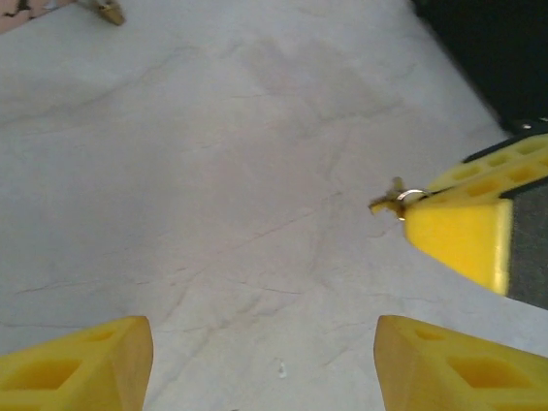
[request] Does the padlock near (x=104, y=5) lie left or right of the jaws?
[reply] Pretty sure it's left.
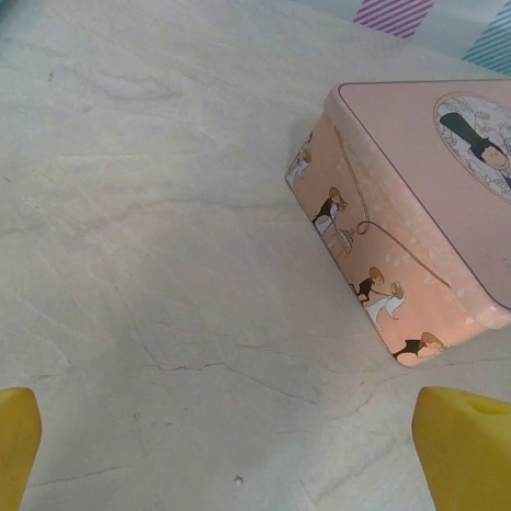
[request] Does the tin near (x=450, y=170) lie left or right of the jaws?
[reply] Pretty sure it's right.
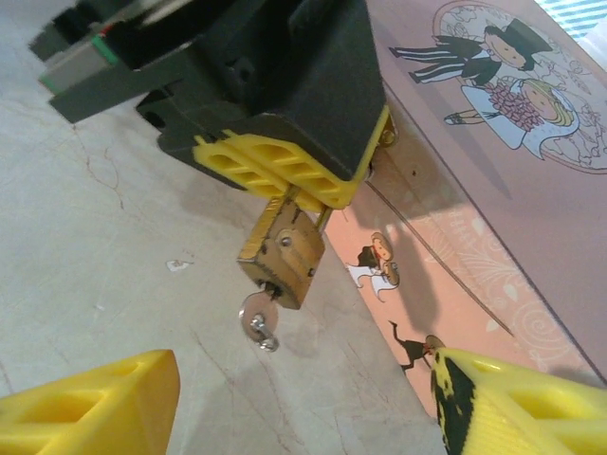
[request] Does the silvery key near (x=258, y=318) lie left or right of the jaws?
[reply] Pretty sure it's left.
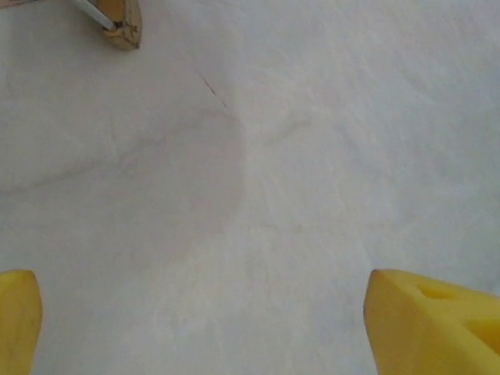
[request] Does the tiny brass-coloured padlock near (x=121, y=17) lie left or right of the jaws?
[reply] Pretty sure it's left.
